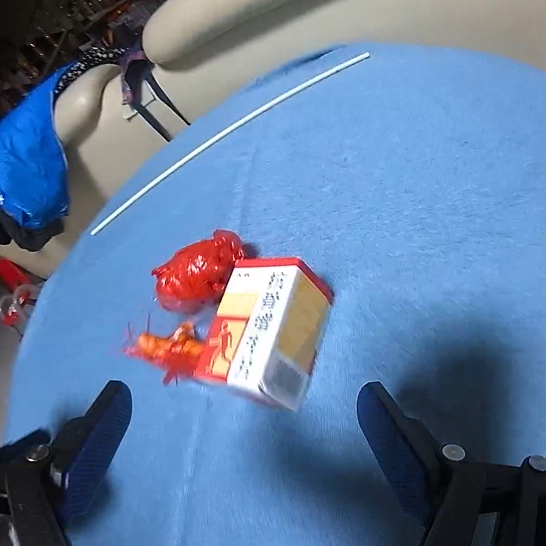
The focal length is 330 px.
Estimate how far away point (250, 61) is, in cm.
52.0
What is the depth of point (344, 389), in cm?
17.6
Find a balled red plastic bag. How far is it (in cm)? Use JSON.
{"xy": [195, 278], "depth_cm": 24.7}
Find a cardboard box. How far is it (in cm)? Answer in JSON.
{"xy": [269, 322], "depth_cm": 17.3}
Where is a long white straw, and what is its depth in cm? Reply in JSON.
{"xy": [222, 135], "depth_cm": 47.3}
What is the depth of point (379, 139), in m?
0.28
